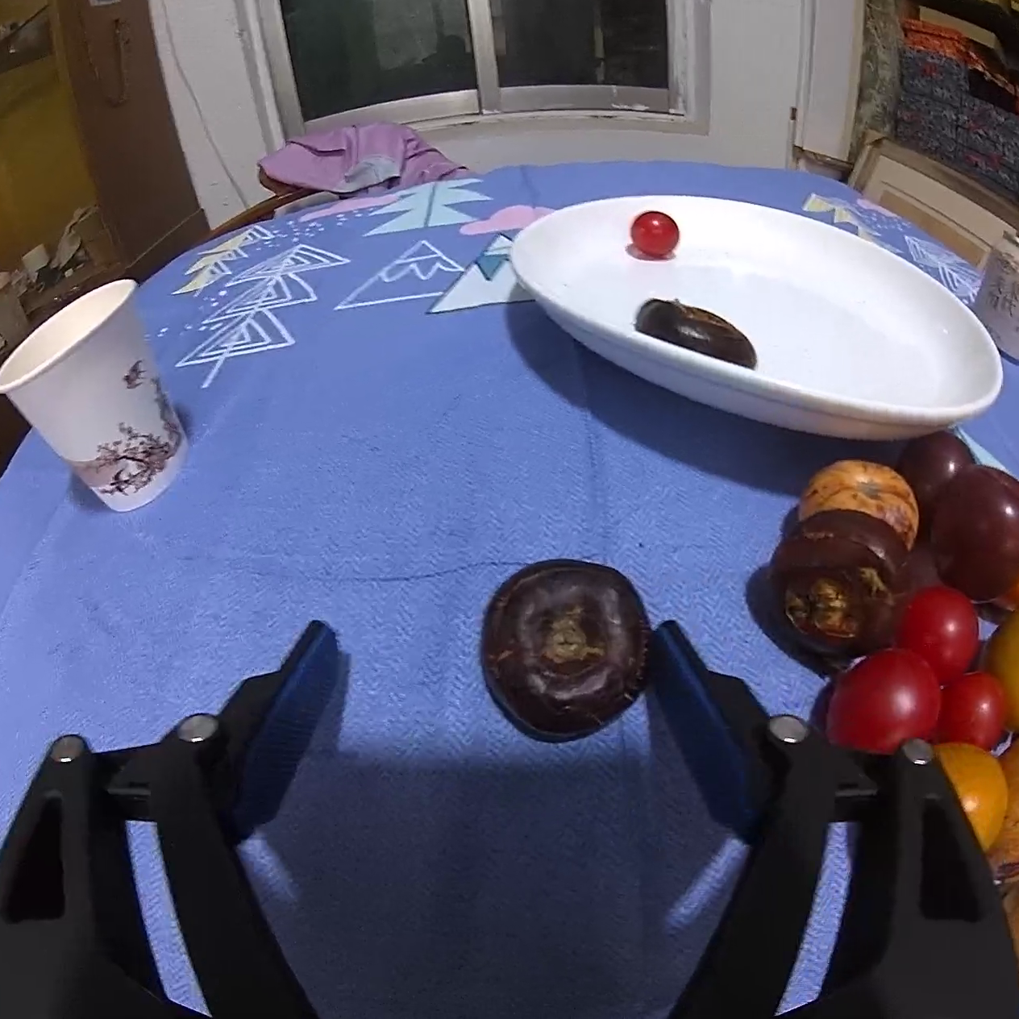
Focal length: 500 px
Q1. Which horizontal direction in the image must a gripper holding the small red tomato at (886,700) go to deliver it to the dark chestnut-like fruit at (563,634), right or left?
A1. left

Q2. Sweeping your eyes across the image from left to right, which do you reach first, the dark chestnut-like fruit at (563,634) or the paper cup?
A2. the paper cup

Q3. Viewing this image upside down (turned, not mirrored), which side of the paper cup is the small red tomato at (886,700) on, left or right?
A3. left

